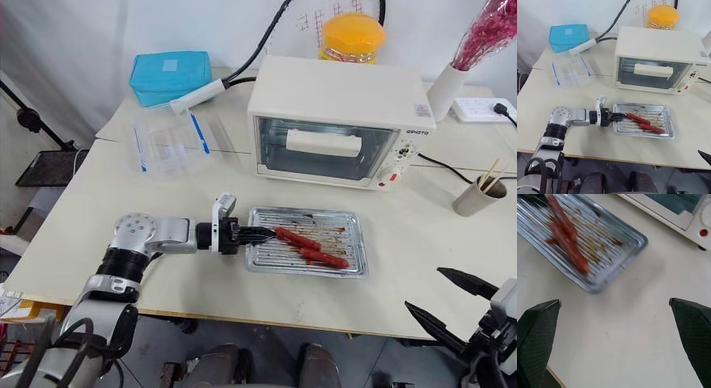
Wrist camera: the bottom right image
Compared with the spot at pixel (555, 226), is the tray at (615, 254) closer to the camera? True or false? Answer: False
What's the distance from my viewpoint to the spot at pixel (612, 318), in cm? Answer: 23.1 cm
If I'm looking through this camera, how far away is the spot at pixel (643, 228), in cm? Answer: 33.5 cm
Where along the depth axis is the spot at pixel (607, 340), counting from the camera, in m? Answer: 0.216 m
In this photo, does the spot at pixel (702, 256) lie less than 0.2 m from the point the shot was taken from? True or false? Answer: False
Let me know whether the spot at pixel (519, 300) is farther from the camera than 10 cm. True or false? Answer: True
